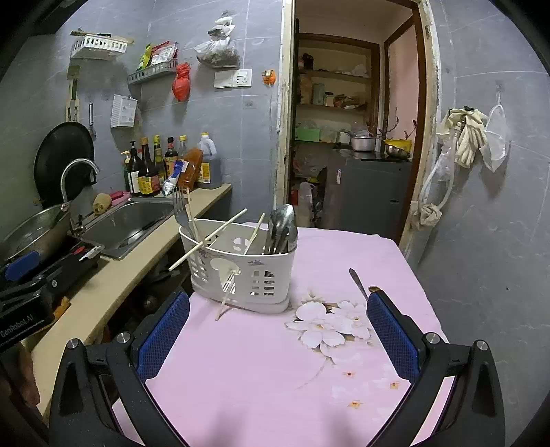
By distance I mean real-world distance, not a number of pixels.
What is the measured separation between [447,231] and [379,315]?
40.11 inches

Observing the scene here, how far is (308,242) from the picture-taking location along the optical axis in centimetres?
53.6

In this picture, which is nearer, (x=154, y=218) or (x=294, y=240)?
(x=294, y=240)

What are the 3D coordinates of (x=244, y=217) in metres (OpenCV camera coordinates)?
(-0.160, -0.074, 1.044)

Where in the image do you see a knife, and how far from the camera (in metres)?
(356, 283), 0.413 metres

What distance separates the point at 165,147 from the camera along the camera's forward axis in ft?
2.986

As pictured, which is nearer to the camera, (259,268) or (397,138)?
(259,268)

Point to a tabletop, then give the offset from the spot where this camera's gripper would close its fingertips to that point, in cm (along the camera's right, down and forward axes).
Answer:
(261,379), offset (-2.1, 15.8, 10.2)

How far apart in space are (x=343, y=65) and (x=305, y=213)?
1.634 m

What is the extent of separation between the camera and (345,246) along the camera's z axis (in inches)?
20.96

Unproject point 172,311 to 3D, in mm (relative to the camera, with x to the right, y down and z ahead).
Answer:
(-49, 37, 85)

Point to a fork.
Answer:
(178, 207)

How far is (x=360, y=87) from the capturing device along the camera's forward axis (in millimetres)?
1701

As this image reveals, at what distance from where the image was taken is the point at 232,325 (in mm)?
309

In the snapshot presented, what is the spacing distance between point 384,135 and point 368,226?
101.3 centimetres

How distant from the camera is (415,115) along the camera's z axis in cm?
104.6

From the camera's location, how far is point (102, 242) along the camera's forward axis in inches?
24.17

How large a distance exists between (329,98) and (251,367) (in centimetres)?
223.0

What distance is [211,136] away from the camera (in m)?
0.869
